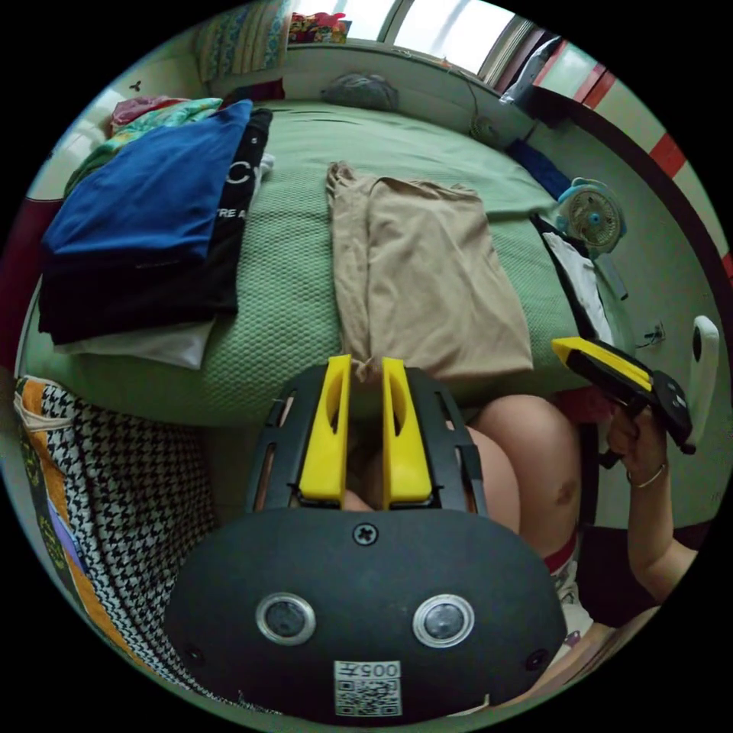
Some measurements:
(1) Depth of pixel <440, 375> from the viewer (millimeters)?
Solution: Approximately 253 mm.
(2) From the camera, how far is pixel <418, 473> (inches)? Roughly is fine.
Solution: 3 in.
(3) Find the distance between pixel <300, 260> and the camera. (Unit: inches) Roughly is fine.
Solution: About 9 in from the camera.
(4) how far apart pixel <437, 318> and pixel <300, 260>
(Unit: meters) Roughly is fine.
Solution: ~0.18 m
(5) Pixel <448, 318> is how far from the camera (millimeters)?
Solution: Depth: 256 mm.
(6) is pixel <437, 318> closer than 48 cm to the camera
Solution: Yes
